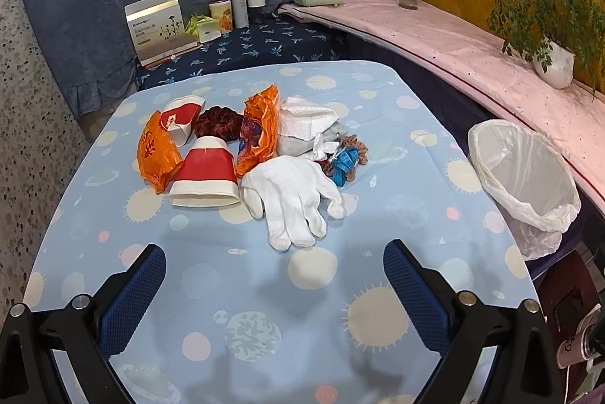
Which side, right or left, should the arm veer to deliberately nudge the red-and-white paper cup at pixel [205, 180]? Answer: Left
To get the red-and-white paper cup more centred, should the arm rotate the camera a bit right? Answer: No
